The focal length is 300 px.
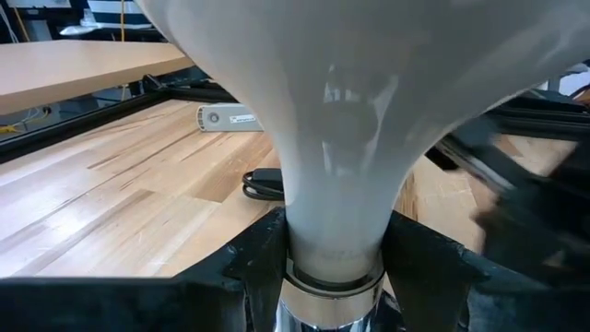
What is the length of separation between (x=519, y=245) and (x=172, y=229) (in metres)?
0.243

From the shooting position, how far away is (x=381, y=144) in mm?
66

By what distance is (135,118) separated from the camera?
484 mm

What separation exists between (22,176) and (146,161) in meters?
0.120

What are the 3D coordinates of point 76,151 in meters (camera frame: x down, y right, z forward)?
(-0.020, -0.279, 0.374)

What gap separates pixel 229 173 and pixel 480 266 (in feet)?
0.989

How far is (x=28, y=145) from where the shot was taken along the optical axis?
0.367 meters

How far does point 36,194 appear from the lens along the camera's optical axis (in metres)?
0.288

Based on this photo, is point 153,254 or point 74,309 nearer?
point 74,309

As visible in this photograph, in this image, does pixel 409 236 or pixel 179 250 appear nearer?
pixel 409 236

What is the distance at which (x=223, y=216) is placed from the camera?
0.271 m

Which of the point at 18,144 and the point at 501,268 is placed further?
the point at 18,144

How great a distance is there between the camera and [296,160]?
7.4 cm

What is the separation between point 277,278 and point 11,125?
1.561ft

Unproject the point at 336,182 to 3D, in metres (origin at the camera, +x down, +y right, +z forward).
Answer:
(0.004, 0.009, 0.073)

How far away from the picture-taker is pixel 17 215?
257 mm

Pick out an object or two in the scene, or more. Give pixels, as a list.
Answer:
- lightbulb (341, 120)

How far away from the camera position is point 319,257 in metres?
0.088
